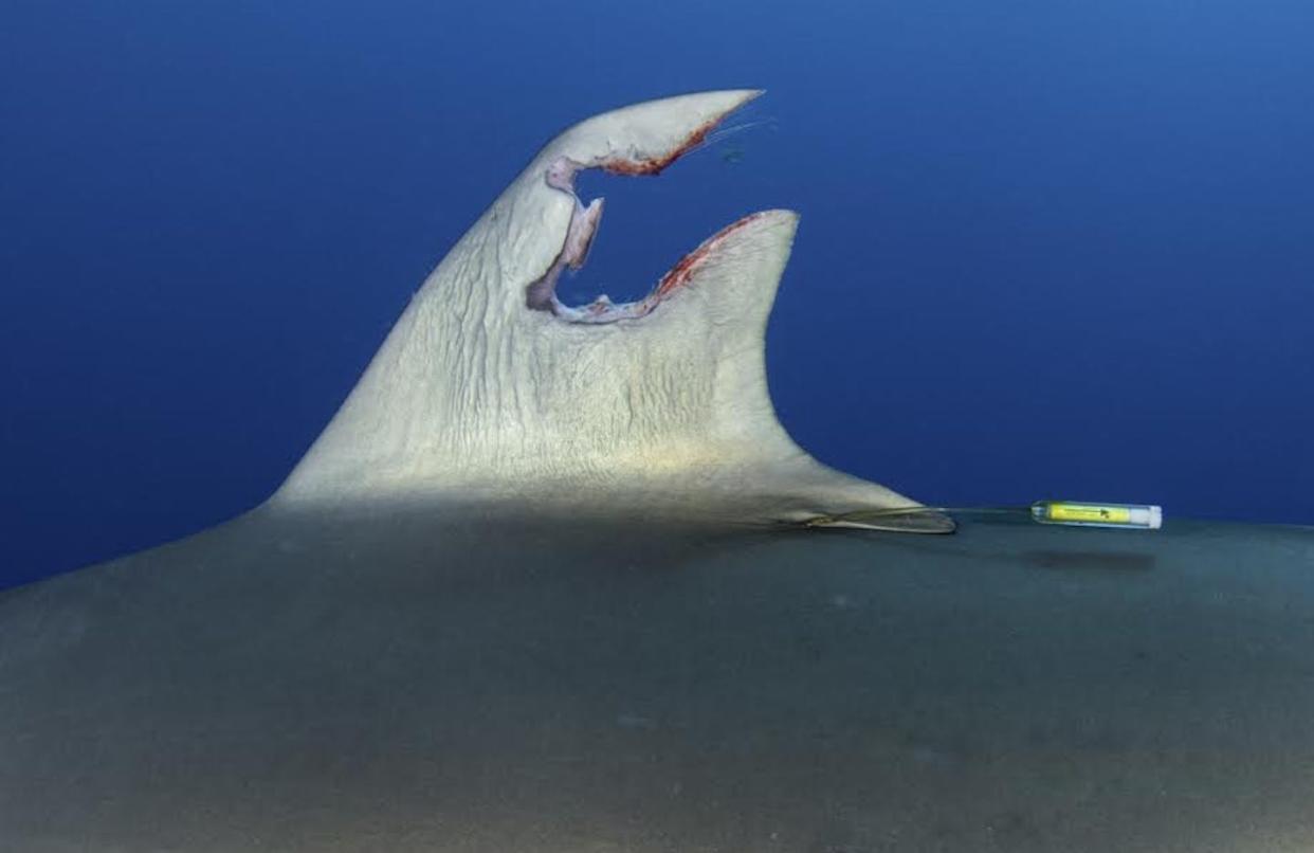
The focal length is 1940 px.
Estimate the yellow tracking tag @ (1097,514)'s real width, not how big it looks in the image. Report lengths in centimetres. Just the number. 1.8
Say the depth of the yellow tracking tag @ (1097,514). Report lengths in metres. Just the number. 1.567
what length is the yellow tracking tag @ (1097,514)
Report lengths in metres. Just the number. 0.105
